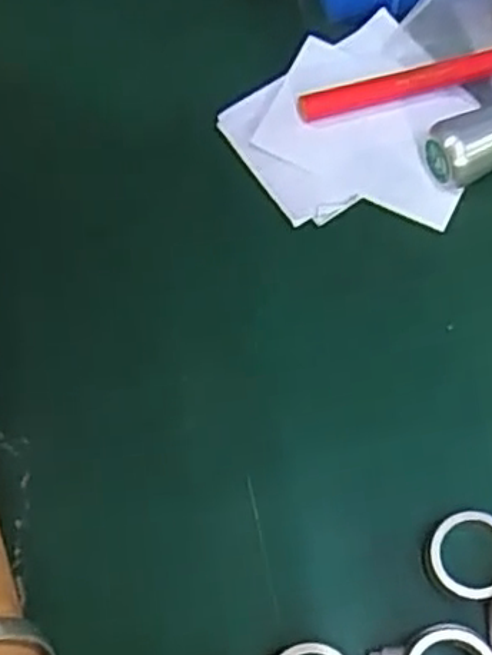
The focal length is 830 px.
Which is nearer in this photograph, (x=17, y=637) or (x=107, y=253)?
(x=17, y=637)

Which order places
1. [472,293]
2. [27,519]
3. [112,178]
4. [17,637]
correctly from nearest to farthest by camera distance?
[17,637], [27,519], [472,293], [112,178]

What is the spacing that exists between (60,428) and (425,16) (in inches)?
7.41

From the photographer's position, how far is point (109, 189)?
0.306 metres

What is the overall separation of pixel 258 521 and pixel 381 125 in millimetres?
148

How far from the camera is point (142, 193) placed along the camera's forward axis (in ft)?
1.004

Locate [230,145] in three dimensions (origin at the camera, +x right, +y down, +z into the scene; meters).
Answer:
(-0.005, -0.063, 0.306)

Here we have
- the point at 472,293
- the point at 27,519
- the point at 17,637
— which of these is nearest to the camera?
the point at 17,637

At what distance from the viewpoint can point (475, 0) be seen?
30.6cm

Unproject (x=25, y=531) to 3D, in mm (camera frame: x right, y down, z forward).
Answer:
(-64, 60, 247)

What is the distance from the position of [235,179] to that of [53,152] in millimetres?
66

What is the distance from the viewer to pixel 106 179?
30.9cm

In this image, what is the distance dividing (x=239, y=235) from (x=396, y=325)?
6.4 centimetres

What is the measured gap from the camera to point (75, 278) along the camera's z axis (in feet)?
0.957

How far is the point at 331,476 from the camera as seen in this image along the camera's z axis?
9.85 inches

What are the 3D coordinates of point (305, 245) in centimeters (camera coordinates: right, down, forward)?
(2.1, -2.7, 28.9)

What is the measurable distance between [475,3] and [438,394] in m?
0.144

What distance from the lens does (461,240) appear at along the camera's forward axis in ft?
0.934

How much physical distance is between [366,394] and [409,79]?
4.55 inches

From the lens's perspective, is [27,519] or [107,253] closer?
[27,519]

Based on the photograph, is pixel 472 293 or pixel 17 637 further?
pixel 472 293

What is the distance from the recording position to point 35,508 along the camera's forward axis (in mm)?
250

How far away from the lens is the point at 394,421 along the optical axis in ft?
0.845
